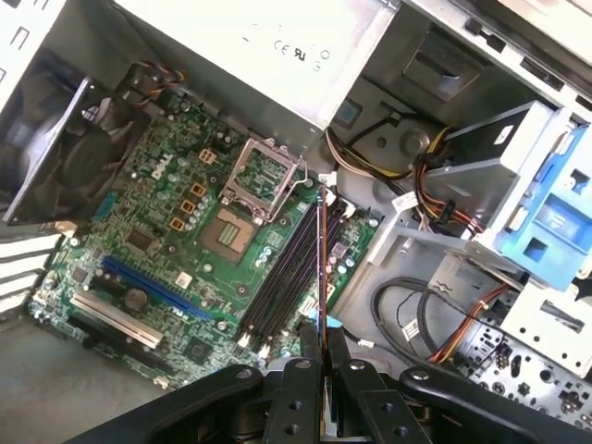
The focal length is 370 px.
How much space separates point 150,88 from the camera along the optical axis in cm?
29.1

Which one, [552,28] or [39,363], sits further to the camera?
[39,363]

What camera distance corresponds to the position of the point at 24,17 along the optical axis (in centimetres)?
17.2

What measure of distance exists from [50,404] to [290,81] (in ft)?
0.93

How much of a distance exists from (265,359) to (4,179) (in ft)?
0.83

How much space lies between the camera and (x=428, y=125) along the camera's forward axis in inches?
13.82

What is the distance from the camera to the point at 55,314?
338 millimetres

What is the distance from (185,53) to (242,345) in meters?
0.24

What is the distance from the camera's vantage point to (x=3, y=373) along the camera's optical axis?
269 mm

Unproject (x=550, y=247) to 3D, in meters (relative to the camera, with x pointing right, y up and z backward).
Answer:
(0.139, -0.012, -0.197)

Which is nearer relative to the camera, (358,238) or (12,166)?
(12,166)

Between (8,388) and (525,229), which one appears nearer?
(525,229)

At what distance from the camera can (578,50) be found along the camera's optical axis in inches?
7.26

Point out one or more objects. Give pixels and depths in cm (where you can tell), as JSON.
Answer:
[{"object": "ram", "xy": [321, 269]}, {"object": "processor socket", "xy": [263, 176], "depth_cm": 33.9}]

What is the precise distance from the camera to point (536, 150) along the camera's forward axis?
20.2 centimetres

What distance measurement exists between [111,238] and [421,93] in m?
0.30

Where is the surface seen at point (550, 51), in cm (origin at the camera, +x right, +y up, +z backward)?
(13.2, 9.1, -18.8)

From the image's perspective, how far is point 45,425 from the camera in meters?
0.25
